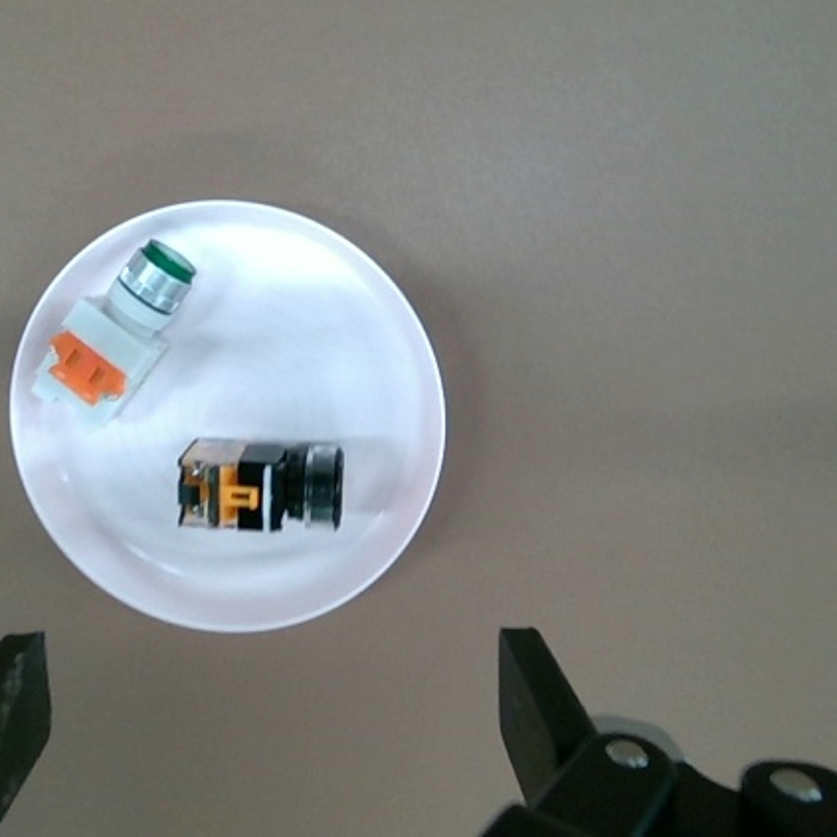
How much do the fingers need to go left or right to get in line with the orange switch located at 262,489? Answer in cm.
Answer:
Left: 1.2 centimetres.
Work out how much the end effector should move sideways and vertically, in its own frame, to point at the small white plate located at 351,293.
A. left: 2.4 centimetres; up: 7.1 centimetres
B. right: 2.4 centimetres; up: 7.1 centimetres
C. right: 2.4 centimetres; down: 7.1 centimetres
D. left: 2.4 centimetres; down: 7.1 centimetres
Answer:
B.
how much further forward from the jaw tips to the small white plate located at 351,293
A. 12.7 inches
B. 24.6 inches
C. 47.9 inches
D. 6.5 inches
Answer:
D.
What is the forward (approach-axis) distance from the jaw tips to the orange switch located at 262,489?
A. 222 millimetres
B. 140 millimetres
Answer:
B.
